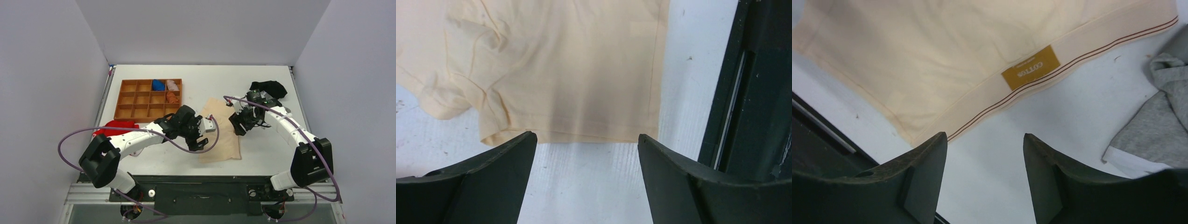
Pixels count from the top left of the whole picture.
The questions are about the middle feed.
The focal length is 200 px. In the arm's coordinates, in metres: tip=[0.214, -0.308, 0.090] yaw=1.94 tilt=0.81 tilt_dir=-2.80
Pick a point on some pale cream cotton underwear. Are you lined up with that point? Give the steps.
Pale cream cotton underwear: at (573, 70)
Where the gripper would land, going straight down: (587, 124)
Error right in the image ≈ -0.016 m
Error up in the image ≈ 0.060 m
Image right, in the arm's axes = (cos(yaw), sin(yaw)) = (cos(1.94), sin(1.94)) = (-0.361, 0.933)
Image up, in the arm's axes = (-sin(yaw), cos(yaw)) = (-0.933, -0.361)
Move = error right × image right + error up × image up = -0.016 × (-0.361, 0.933) + 0.060 × (-0.933, -0.361) = (-0.050, -0.037) m
Target = tip + move = (0.214, -0.308) + (-0.050, -0.037) = (0.164, -0.345) m
Distance to move = √((-0.050)² + (-0.037)²) = 0.062 m
Lined up (within 0.02 m)? 0.062 ≥ 0.02, so no
